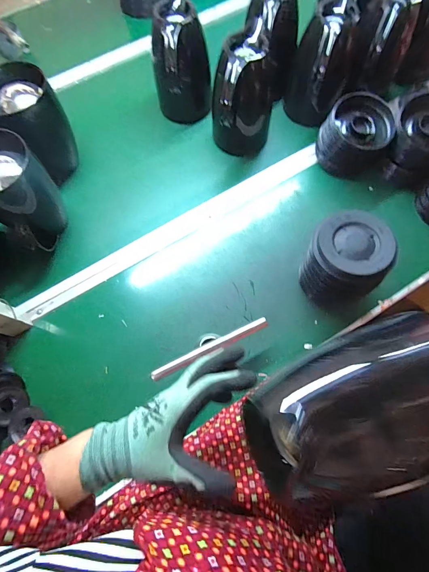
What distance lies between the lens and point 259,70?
1.853ft

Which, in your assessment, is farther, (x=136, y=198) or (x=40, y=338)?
(x=136, y=198)

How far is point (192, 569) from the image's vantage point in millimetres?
220

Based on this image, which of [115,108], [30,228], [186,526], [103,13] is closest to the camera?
[186,526]

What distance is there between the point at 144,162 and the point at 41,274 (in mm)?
344

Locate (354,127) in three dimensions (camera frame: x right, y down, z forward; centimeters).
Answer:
(27.8, -31.5, 60.6)

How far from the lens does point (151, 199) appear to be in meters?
0.704

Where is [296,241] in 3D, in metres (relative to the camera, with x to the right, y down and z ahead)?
(0.165, -0.090, 0.613)

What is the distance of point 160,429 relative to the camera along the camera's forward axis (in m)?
0.289

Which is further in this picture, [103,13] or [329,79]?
[103,13]

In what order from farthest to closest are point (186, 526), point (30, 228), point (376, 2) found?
point (376, 2) > point (30, 228) > point (186, 526)

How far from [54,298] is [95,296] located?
0.256ft

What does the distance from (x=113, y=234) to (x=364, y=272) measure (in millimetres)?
503

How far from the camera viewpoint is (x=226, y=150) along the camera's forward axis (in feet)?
2.291

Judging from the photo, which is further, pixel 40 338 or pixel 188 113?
pixel 188 113

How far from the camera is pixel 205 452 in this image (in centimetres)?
41.3

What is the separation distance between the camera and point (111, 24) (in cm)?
85.7

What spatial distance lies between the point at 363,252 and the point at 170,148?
513 millimetres

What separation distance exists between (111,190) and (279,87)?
451 mm

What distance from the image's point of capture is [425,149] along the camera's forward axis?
60.7 cm

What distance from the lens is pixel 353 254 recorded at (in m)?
0.457

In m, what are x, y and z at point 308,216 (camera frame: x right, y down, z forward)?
(0.194, -0.144, 0.633)

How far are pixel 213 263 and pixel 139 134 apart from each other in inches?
15.43
